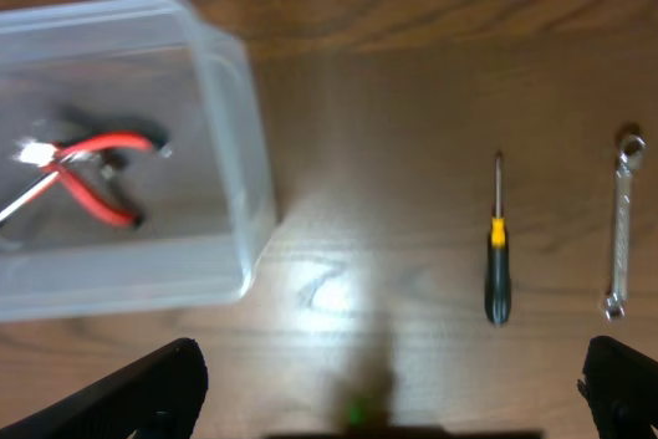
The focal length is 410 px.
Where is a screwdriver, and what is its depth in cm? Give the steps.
Pixel: (496, 279)
Edges: (498, 153), (498, 326)
Span in pixels = 326 − 153 = 173 px
True span ≈ 15.1 cm
Depth = focal length × true span ÷ span in pixels = 410 × 15.1 ÷ 173 = 35.8 cm
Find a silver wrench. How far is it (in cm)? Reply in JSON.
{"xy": [632, 143], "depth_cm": 32.0}
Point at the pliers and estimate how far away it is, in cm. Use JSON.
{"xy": [44, 154], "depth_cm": 32.8}
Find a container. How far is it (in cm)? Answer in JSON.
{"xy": [115, 64], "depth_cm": 32.5}
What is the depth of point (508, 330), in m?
0.380
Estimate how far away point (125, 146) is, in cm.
34.5
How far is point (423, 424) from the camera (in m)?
0.420
